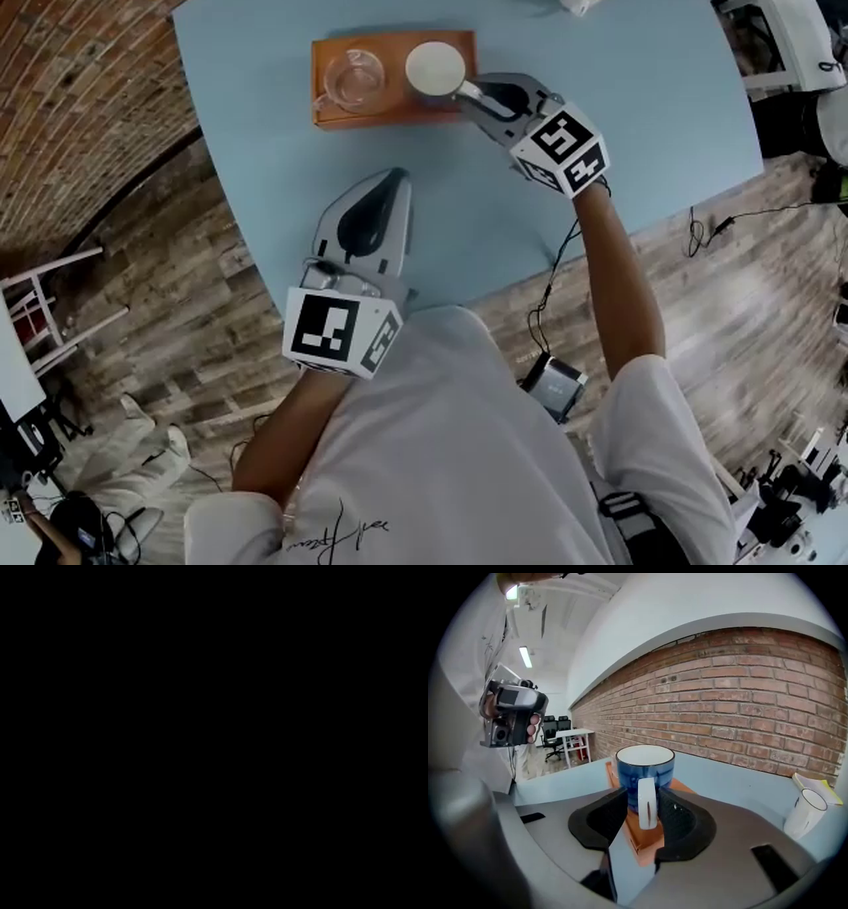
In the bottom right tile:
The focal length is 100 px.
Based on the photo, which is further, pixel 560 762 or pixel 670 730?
pixel 560 762

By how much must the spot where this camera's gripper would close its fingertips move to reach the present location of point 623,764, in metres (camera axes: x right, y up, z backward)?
(-0.014, 0.026, -0.001)

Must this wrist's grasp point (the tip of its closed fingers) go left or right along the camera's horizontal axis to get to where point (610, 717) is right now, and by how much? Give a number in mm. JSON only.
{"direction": "left", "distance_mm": 359}

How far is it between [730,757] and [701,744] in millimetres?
158

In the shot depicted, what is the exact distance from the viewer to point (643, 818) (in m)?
0.082

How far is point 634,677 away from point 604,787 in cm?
79.7

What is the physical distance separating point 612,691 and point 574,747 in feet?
3.845

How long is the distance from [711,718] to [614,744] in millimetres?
990

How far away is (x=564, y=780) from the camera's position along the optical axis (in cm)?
29.7

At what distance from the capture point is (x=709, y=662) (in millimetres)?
357

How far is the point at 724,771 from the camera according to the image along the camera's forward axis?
334 millimetres

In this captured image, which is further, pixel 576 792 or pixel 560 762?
pixel 560 762

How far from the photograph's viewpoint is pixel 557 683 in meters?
2.673

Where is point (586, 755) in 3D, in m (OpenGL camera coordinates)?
(-1.387, -0.348, -2.258)

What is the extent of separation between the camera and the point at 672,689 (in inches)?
20.92

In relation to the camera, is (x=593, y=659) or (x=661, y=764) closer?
(x=661, y=764)

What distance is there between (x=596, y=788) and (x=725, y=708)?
0.606m

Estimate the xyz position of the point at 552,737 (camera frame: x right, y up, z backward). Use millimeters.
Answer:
(-2487, 104, -2210)

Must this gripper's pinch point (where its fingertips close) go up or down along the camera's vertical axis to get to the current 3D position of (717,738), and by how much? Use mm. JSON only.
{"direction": "up", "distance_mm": 65}

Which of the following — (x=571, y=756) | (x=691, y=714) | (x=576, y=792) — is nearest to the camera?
(x=576, y=792)

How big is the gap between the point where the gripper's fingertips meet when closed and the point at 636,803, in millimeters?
26

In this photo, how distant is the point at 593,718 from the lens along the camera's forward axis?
152.2 cm

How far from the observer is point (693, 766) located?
404 millimetres

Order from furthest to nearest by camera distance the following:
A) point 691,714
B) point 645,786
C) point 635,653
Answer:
point 635,653 → point 691,714 → point 645,786

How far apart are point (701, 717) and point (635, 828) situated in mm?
519

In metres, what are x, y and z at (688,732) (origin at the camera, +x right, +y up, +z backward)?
(0.252, 0.046, -0.516)

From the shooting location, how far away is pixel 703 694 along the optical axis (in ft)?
1.378
